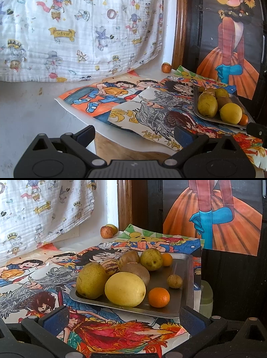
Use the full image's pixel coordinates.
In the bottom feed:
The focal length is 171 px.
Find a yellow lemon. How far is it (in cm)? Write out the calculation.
Position in the image: (125, 289)
Edge pixels: (105, 285), (145, 292)
Apparent size = sqrt((145 - 105)^2 + (292 - 285)^2) = 41 px
True size: about 6.1 cm
Distance from the camera = focal length * true size / apparent size = 171 * 6.1 / 41 = 25.4 cm
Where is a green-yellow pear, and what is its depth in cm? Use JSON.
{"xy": [91, 281], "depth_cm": 26.8}
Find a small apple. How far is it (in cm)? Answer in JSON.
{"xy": [107, 232], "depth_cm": 75.3}
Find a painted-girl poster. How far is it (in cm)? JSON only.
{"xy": [213, 196], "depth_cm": 77.9}
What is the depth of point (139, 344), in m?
0.18
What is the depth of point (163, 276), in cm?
35.8
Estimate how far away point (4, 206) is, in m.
0.37
